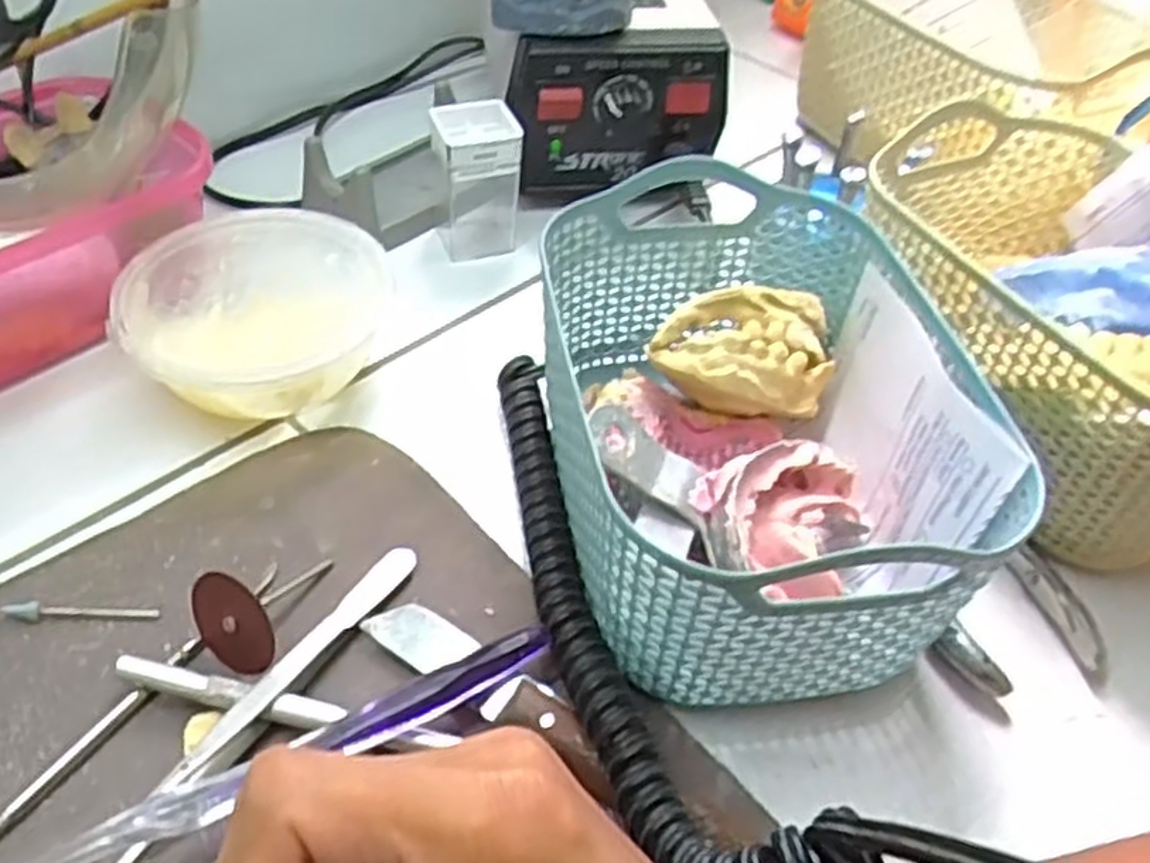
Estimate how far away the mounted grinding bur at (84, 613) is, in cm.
30.7
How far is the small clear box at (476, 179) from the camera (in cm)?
44.7
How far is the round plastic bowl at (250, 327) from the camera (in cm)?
38.1
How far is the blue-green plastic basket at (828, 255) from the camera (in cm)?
31.7
